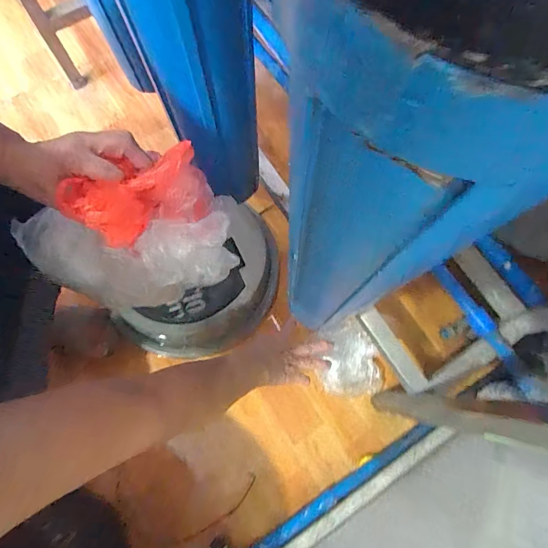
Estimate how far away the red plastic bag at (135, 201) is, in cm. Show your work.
Edge pixels: (55, 204), (193, 150)
Physical span ≈ 14.2 cm
Span in pixels = √((193 - 55)² + (204 - 150)²) = 148 px
Focal length ≈ 390 px
Distance from the camera = focal length · physical span / span in pixels = 390 · 14.2 / 148 = 37.4 cm
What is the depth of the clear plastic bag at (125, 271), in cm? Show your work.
Edge pixels: (11, 233), (230, 223)
Physical span ≈ 24.6 cm
Span in pixels = √((230 - 11)² + (233 - 223)²) = 219 px
Distance from the camera = focal length · physical span / span in pixels = 390 · 24.6 / 219 = 43.8 cm
